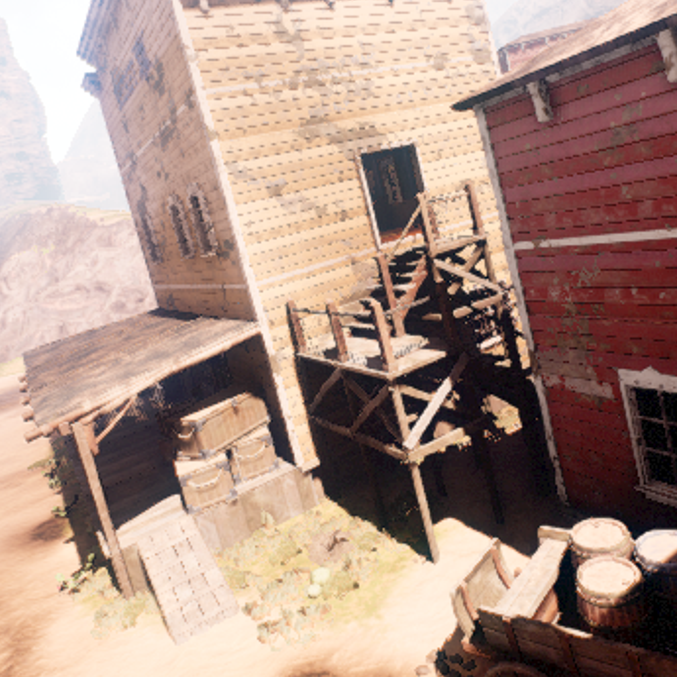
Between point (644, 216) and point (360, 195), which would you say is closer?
point (644, 216)

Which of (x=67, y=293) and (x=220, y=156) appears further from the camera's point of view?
(x=67, y=293)

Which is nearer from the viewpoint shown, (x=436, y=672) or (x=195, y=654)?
(x=436, y=672)

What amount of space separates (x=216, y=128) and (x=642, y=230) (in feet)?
28.6

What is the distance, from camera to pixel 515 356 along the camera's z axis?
37.4ft

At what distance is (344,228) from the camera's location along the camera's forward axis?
548 inches

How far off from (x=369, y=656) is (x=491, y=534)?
315 cm

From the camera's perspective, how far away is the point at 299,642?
32.3 ft

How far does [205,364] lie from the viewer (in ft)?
61.9

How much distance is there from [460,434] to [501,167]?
466cm

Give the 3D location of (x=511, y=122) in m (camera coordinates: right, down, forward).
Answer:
(2.30, -2.89, 7.98)

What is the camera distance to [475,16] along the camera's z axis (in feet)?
49.7

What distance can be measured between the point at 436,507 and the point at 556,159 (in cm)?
750

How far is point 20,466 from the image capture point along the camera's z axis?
23.4m

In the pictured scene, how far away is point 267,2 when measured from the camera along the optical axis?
12732 mm

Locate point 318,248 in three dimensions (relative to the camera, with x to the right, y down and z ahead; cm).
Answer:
(-42, -204, 1370)

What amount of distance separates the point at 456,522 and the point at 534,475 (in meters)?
1.72

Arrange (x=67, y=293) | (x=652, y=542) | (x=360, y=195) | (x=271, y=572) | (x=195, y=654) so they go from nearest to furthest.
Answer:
(x=652, y=542)
(x=195, y=654)
(x=271, y=572)
(x=360, y=195)
(x=67, y=293)

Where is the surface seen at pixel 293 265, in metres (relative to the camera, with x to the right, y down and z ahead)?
(-0.95, -1.62, 13.47)

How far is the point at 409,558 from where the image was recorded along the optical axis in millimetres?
11289

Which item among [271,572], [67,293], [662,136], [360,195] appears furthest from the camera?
[67,293]

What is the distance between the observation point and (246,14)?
12551 mm

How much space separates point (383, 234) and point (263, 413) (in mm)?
7463
